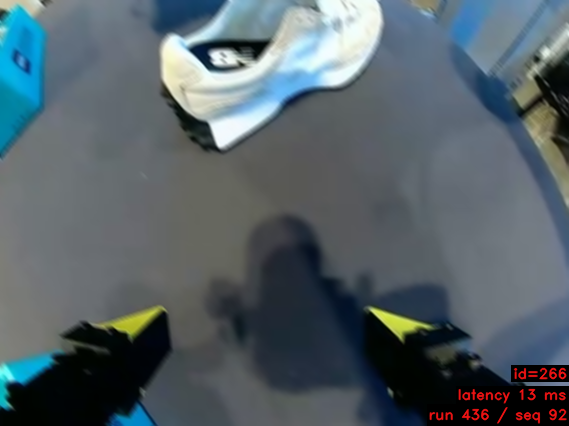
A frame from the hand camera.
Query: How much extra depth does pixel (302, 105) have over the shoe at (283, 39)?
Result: Something like 9.4 cm.
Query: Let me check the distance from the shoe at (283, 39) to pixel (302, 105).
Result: I'd say 9.9 cm.
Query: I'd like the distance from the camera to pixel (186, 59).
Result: Roughly 17.1 cm.
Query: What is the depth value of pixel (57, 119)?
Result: Pixel (57, 119) sits about 29.8 cm away.
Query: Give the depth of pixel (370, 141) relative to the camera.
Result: Close to 27.4 cm.
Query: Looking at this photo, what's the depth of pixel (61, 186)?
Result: Somewhere near 27.3 cm.
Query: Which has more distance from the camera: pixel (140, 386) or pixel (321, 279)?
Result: That would be pixel (321, 279).
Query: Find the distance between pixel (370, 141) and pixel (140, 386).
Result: My estimate is 28.3 cm.
